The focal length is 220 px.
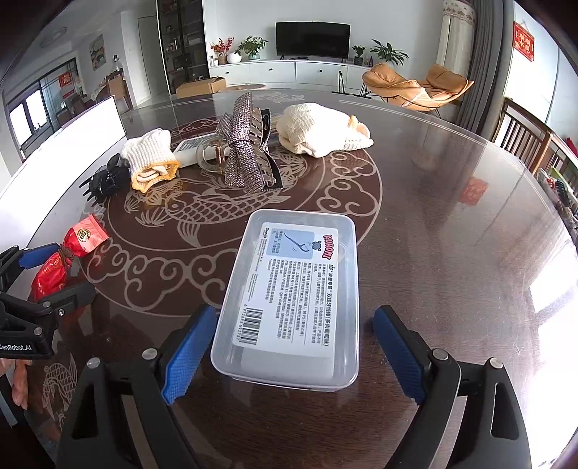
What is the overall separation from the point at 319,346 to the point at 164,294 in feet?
0.341

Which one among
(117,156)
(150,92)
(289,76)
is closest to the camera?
(117,156)

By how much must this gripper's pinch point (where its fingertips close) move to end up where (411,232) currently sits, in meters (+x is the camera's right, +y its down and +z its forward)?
(0.092, -0.048, 0.027)

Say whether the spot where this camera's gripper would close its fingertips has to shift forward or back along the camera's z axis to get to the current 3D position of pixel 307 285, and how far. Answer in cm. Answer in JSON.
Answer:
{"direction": "back", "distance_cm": 3.3}

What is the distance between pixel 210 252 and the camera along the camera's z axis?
5.73 inches

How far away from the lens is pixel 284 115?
0.199 metres

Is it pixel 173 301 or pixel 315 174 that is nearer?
pixel 173 301

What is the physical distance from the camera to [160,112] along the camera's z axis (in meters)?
0.398

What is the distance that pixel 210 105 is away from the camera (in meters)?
0.370

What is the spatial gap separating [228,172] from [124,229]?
0.111 metres

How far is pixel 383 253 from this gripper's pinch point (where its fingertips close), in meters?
0.071

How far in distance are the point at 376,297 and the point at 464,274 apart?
8.1cm

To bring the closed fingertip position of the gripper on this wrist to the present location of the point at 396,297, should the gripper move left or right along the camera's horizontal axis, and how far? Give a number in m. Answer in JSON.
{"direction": "right", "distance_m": 0.063}

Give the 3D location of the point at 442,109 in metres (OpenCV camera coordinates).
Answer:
(1.675, -1.544, 1.695)

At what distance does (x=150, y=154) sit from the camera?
0.592 ft

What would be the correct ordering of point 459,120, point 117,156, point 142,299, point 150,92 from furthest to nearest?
point 150,92, point 459,120, point 117,156, point 142,299

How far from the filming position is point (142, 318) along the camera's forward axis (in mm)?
114

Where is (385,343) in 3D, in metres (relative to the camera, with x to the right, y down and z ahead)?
(0.044, 0.046, 0.093)

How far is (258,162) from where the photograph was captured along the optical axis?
0.514ft

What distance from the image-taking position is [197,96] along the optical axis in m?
0.454

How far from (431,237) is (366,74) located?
6.256 ft

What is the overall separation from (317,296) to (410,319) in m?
0.067

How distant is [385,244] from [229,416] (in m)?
0.146

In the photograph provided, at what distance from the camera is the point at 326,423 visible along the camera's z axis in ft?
0.271

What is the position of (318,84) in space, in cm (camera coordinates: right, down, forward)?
(30.4, -190.7, 206.9)

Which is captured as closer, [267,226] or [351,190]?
[267,226]

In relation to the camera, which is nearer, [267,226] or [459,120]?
[267,226]
